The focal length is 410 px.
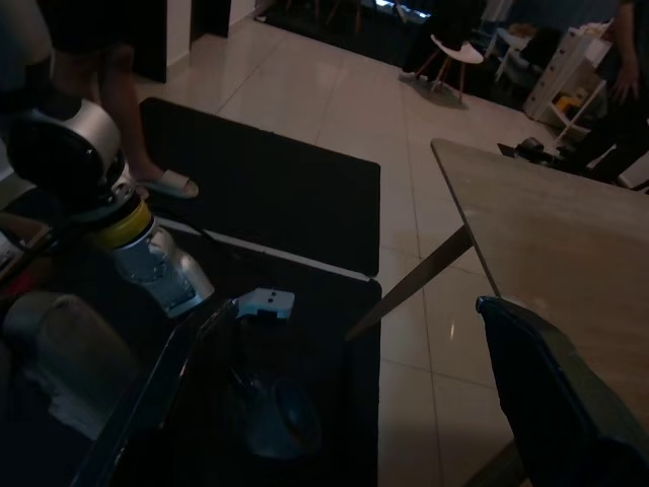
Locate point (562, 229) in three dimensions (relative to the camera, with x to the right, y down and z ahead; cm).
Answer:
(35.1, -1.3, 60.4)

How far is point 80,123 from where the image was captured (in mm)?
289

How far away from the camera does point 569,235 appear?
59.8cm

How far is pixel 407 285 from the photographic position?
0.827 meters

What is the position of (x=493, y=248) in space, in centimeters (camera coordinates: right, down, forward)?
(21.6, 1.2, 52.4)

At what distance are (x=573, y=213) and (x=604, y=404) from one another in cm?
68.5

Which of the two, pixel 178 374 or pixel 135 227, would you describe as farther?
pixel 135 227

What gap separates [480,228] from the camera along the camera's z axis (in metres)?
0.547

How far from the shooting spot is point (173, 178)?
52.87 inches

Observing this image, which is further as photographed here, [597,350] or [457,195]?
[457,195]

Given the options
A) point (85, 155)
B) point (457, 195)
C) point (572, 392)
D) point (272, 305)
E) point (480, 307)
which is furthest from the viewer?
point (457, 195)

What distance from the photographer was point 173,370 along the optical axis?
7.4 centimetres

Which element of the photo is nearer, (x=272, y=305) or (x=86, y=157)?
(x=86, y=157)

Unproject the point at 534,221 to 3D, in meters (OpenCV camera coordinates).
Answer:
(0.307, -0.025, 0.598)

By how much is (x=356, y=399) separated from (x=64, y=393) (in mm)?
722

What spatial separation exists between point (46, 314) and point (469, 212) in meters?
0.505

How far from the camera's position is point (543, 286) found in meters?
0.496

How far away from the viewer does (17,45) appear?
0.829 ft

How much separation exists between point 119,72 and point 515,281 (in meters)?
1.121

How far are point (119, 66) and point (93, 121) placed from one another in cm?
96.5

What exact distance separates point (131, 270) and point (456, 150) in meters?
0.565

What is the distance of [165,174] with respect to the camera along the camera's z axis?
4.386 feet

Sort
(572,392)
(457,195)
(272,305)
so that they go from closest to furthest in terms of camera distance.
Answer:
(572,392), (272,305), (457,195)
